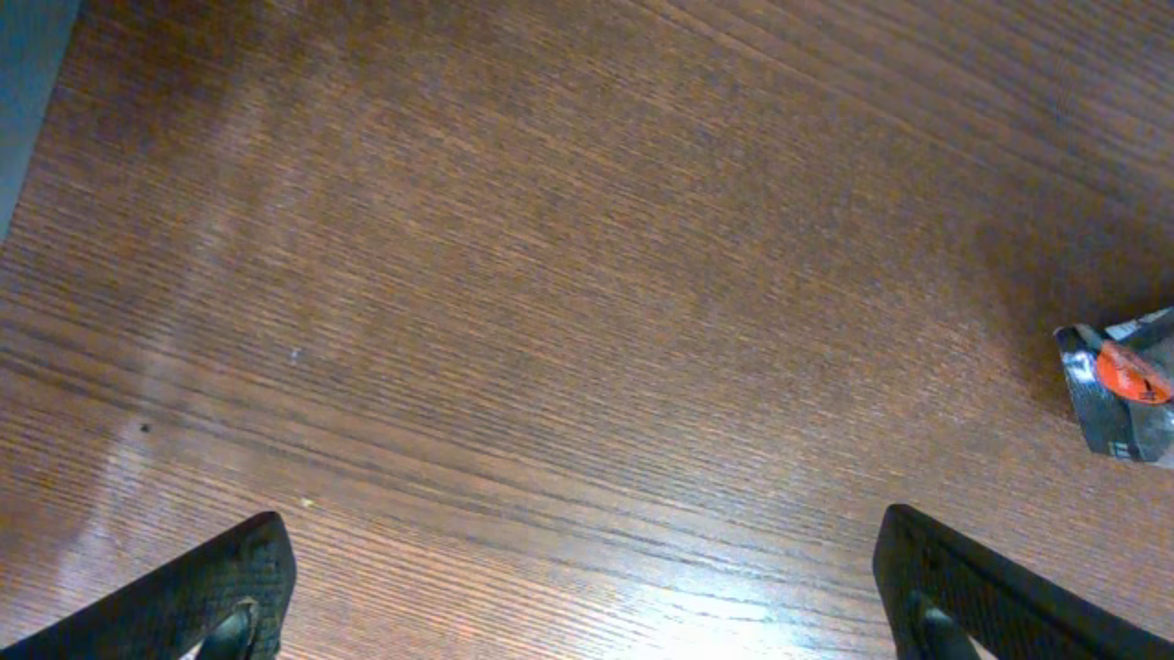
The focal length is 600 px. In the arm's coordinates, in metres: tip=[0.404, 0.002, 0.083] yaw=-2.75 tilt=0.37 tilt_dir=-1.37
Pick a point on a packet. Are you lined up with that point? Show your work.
Packet: at (1119, 360)
Going straight down, the gripper lands at: (564, 411)
Offset right in the picture ≈ 0.171 m
Offset up in the picture ≈ 0.018 m
Picture right, in the arm's axes = (cos(yaw), sin(yaw)) = (cos(-2.75), sin(-2.75)) = (-0.924, -0.382)
Picture up, in the arm's axes = (-sin(yaw), cos(yaw)) = (0.382, -0.924)
Move = offset right × picture right + offset up × picture up = 0.171 × (-0.924, -0.382) + 0.018 × (0.382, -0.924) = (-0.151, -0.082) m
Target = tip + move = (0.404, 0.002) + (-0.151, -0.082) = (0.253, -0.080) m
Distance to move = √((-0.151)² + (-0.082)²) = 0.172 m
Lined up (within 0.02 m)? 0.172 ≥ 0.02, so no
